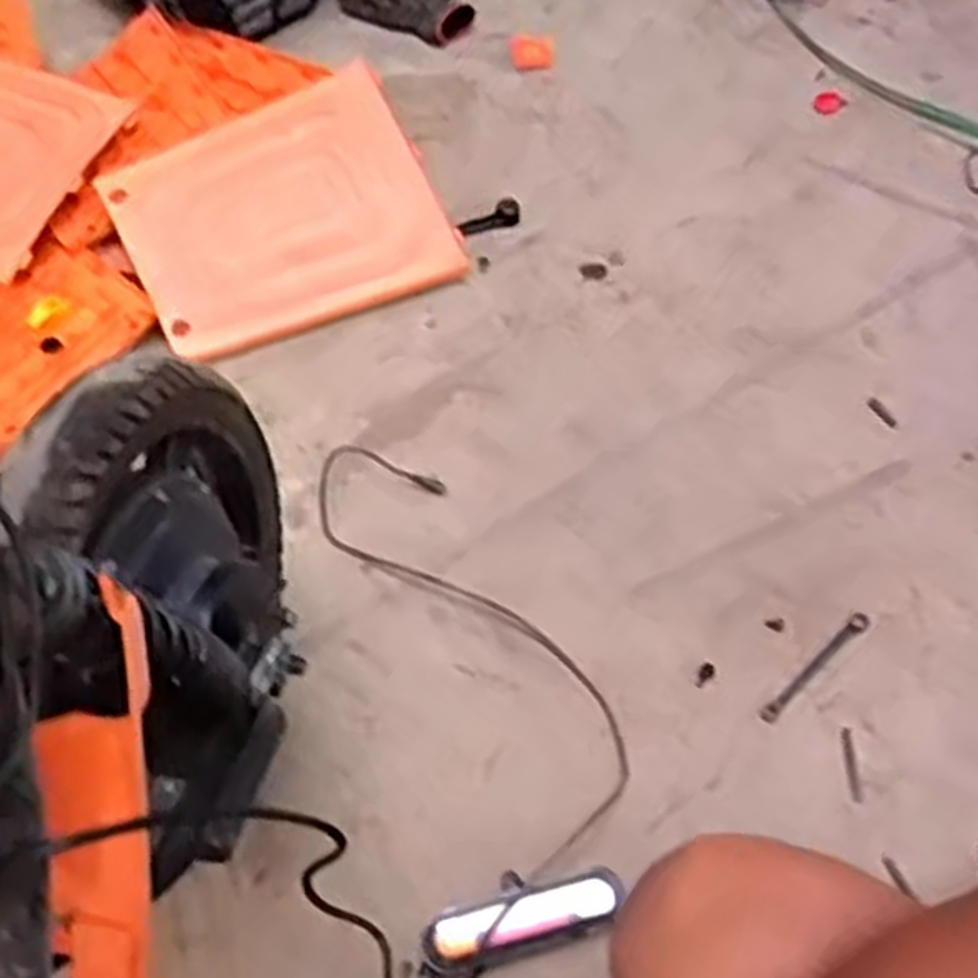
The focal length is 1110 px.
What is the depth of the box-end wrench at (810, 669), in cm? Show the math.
Edges: (761, 720), (866, 615)
Physical size parallel to the image plane ~ 12.7 cm
Size in the image = sqrt((866 - 761)**2 + (720 - 615)**2) = 148 px
Depth = focal length * physical size / size in the image = 1110 * 12.7 / 148 = 95.2 cm
